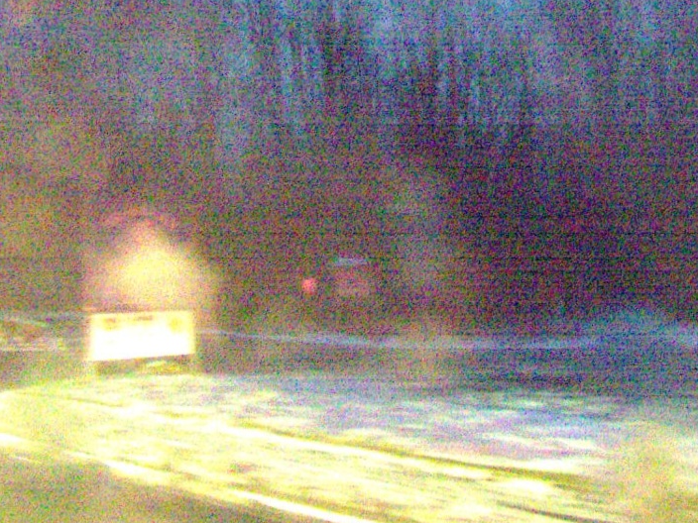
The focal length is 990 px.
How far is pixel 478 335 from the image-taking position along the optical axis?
3099 cm

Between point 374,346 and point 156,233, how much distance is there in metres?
15.4

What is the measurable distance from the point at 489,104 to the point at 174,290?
4986 centimetres

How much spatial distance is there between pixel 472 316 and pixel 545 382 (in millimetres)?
14472

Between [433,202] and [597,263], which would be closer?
[433,202]

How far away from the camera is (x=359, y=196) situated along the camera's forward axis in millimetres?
37694

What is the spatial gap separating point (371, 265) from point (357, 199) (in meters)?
5.88

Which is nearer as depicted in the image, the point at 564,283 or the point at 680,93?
the point at 564,283

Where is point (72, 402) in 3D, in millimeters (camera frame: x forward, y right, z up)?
(12178, -3188, -1606)

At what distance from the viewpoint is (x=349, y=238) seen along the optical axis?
3444cm

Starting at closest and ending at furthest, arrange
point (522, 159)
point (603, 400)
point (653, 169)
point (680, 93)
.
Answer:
point (603, 400) < point (680, 93) < point (653, 169) < point (522, 159)

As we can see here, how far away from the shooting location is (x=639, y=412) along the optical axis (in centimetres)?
1177

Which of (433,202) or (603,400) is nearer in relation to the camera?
(603,400)

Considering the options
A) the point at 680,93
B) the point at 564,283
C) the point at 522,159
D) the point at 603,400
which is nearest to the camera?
the point at 603,400

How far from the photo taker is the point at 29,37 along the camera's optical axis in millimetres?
23745

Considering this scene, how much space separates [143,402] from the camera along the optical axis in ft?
37.4

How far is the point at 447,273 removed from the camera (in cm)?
3078

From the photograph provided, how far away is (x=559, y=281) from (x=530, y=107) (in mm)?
26738

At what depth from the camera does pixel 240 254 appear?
35383 mm

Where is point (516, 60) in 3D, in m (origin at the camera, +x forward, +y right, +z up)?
(49.88, 8.57, 9.98)

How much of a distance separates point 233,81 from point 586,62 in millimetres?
25263

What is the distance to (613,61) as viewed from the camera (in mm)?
48877

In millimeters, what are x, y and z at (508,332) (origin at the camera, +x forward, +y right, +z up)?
(31742, 5207, -2231)
